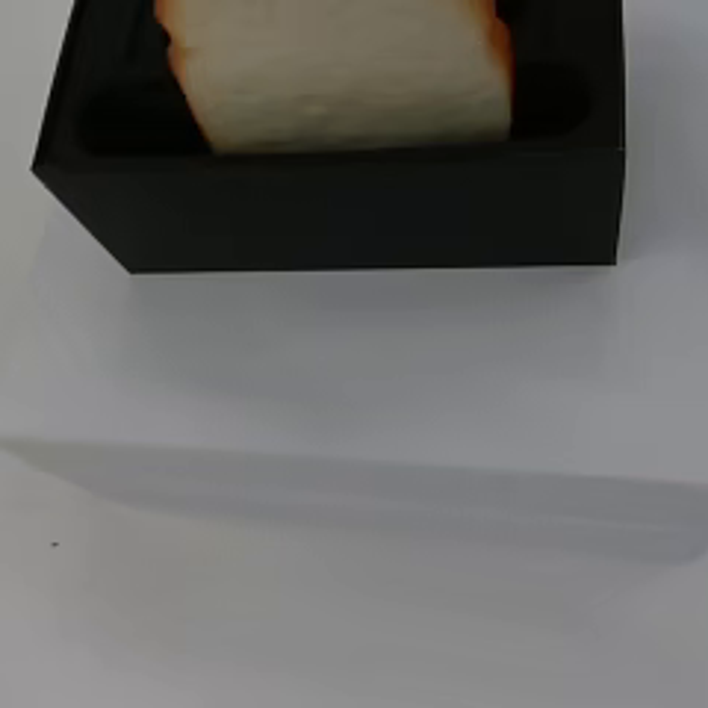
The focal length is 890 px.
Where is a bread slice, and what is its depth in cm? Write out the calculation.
Location: (278, 75)
Opposite edges: (178, 76), (508, 76)
Apparent span = 508 - 178 = 330 px
Actual span ≈ 10.1 cm
Depth = focal length · actual span / apparent span = 890 · 10.1 / 330 = 27.2 cm
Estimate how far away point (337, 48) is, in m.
0.266
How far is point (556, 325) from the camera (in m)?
0.335
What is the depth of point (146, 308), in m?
0.354
